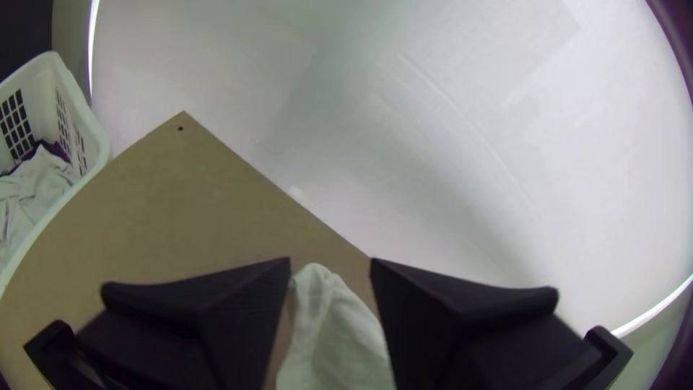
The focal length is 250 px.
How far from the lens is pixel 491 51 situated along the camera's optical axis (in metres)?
0.164

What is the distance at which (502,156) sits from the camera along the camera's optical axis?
9.04 inches

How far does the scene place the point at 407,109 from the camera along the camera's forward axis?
0.239 meters

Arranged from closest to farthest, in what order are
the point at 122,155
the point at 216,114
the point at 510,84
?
the point at 510,84 → the point at 122,155 → the point at 216,114

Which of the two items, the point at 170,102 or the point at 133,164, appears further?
the point at 170,102

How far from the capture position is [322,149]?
309 millimetres

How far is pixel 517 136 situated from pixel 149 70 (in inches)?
20.94

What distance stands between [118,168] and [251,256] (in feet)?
0.593

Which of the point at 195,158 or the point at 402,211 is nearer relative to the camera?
the point at 195,158

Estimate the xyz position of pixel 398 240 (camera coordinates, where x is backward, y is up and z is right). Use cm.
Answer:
(-37.3, -6.4, 10.8)

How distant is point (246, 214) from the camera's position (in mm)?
262

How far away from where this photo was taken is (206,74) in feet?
0.903

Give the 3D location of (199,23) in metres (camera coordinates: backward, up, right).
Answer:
(-0.223, 0.221, -0.163)

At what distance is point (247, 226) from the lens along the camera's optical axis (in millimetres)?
256

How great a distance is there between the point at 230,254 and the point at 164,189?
0.100 metres

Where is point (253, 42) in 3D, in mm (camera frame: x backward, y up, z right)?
(-231, 178, -85)

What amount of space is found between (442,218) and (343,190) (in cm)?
14.4

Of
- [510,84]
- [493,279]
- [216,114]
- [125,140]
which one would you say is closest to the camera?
[510,84]

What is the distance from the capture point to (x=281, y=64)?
0.244m

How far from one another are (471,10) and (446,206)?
0.241 meters

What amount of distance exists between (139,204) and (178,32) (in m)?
0.237

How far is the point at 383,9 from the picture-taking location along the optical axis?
0.175 metres

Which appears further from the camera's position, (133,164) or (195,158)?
(195,158)
